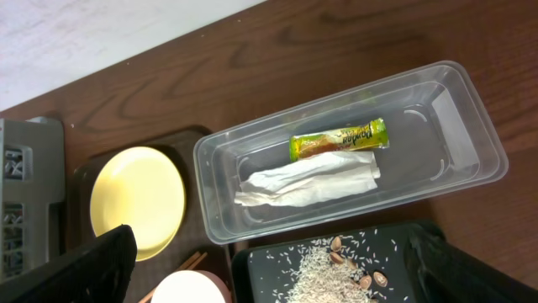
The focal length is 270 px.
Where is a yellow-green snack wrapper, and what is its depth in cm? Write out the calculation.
Position in the image: (366, 135)
Opposite edges: (290, 146), (386, 132)
Size in the image = √((386 - 290)² + (146 - 132)²) = 97 px
Actual size ≈ 12.8 cm
Distance = focal length · actual size / size in the image = 270 · 12.8 / 97 = 35.6 cm
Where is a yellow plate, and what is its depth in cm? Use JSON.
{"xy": [139, 192], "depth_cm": 47.2}
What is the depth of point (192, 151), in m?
0.46
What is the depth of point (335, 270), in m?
0.37
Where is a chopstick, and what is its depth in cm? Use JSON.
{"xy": [197, 257], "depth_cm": 42.3}
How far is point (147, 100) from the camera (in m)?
0.50
